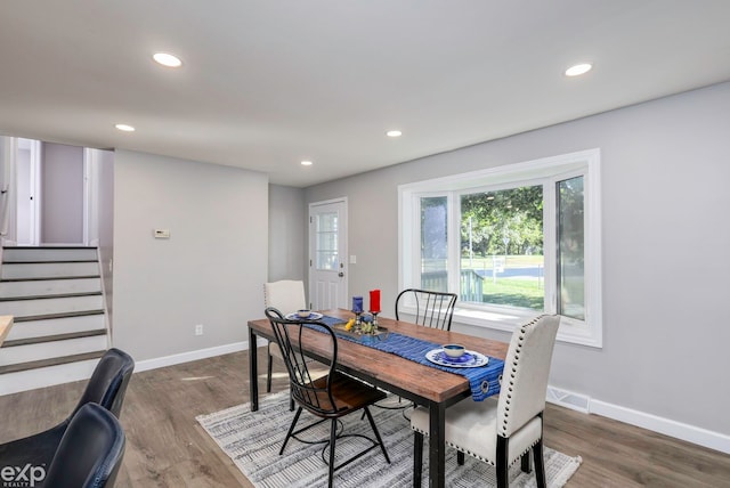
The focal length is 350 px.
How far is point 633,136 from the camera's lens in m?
2.58

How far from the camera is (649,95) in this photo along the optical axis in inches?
94.7

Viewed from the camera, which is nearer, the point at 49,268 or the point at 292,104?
the point at 292,104

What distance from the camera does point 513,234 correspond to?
3576 mm

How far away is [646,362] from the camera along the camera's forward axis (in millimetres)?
2523

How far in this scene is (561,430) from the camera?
2.53 metres

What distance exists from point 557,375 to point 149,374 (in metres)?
3.88

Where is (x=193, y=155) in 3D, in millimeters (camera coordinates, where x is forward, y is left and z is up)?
(3889, 1881, 969)

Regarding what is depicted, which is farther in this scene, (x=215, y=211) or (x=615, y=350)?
(x=215, y=211)

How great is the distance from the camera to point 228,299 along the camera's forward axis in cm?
441

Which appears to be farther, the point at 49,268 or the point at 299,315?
the point at 49,268

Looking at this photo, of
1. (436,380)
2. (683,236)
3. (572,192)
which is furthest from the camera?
(572,192)

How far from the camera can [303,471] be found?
6.77 feet

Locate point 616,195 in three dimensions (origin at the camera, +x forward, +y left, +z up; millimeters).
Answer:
(2658, -1884, 363)

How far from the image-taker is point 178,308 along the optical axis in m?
4.01

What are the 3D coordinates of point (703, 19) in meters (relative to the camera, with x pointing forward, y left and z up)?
(1.62, -1.54, 1.02)

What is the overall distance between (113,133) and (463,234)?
357 cm

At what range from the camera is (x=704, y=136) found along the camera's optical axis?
231cm

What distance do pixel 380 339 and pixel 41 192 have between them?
290 inches

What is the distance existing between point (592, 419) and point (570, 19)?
269 centimetres

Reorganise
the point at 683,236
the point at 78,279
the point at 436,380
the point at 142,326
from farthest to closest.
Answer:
the point at 78,279, the point at 142,326, the point at 683,236, the point at 436,380

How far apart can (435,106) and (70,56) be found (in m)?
2.18

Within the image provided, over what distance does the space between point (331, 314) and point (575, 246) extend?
86.0 inches
